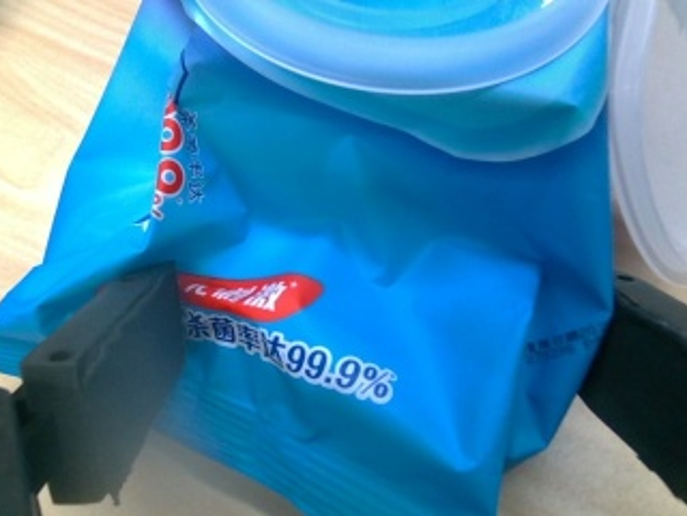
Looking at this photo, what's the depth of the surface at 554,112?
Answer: I'd estimate 76 millimeters.
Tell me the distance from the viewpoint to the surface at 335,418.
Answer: Maybe 72 millimeters.
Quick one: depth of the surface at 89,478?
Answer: 63 millimeters.
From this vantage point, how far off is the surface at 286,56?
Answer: 76 millimeters.
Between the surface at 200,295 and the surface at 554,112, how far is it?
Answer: Roughly 66 millimeters.
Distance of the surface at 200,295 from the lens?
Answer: 80 millimeters.
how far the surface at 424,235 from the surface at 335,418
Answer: Best guess: 33 millimeters.
